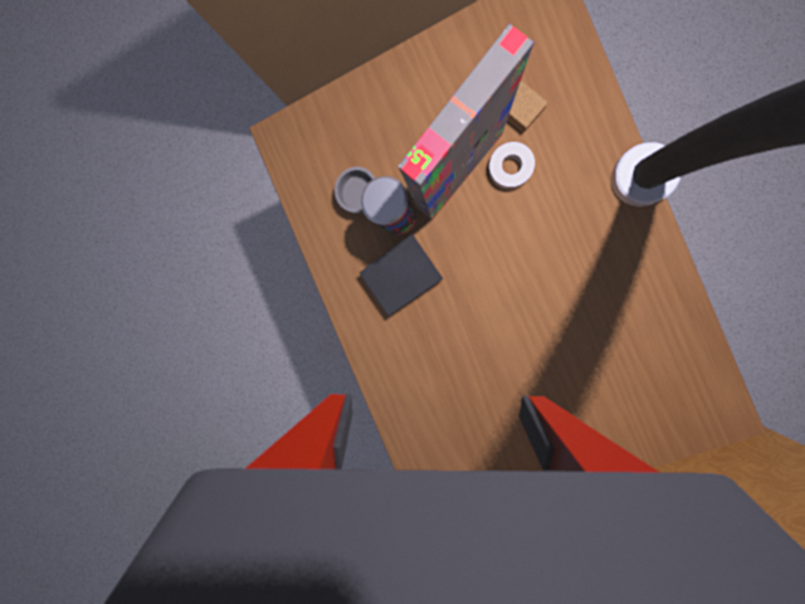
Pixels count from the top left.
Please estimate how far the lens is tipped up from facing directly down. 9°
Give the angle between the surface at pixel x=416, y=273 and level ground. 0°
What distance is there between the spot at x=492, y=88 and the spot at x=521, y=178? 21.7 centimetres
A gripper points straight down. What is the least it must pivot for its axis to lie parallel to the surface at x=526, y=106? 90°
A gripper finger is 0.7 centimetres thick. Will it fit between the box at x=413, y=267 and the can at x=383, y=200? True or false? true
